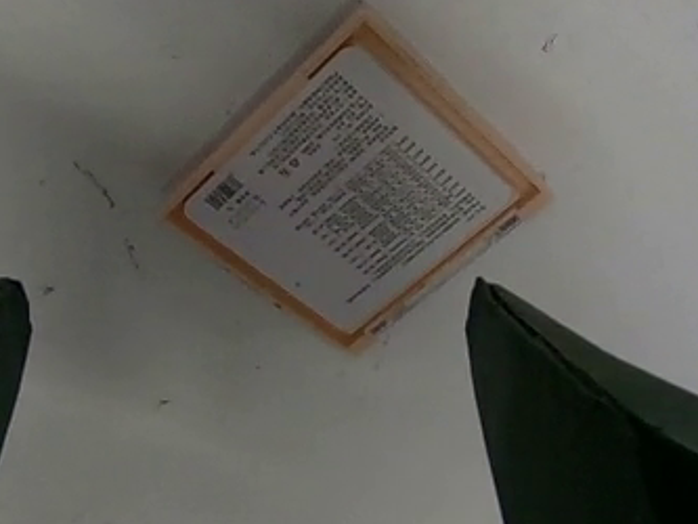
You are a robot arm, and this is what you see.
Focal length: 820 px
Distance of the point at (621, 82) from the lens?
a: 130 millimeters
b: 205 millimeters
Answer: b: 205 millimeters
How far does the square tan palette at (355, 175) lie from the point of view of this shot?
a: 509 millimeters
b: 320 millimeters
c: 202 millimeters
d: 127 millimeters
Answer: c: 202 millimeters
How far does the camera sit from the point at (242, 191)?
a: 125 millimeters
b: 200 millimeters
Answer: b: 200 millimeters
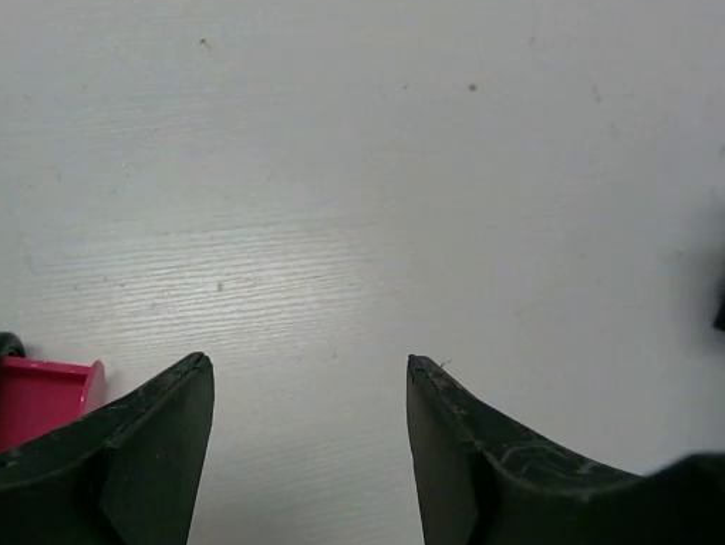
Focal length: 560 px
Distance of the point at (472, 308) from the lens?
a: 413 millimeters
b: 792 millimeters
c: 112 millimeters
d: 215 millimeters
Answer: a: 413 millimeters
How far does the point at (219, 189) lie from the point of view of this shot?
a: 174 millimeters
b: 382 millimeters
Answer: b: 382 millimeters
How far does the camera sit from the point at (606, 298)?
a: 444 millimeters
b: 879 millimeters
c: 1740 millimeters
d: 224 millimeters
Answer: a: 444 millimeters
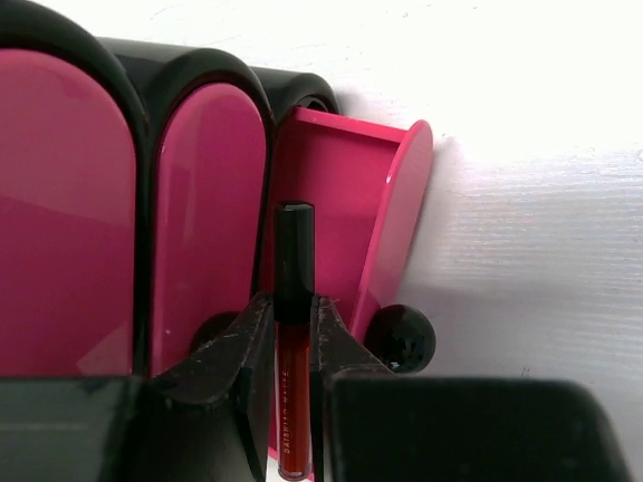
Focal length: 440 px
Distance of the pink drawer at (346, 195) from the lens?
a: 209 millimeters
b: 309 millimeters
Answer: a: 209 millimeters
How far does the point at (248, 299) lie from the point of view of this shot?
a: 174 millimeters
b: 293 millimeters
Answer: a: 174 millimeters
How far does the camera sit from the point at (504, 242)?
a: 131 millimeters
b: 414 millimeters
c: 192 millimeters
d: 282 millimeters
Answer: c: 192 millimeters
